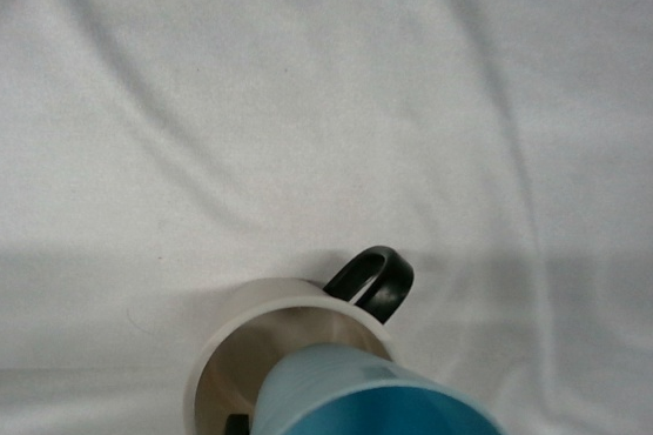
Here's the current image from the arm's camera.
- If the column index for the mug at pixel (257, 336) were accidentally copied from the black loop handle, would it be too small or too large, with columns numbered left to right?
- too large
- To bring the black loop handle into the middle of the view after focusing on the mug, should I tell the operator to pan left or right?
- right
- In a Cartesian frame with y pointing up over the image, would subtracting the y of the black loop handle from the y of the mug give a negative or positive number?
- negative
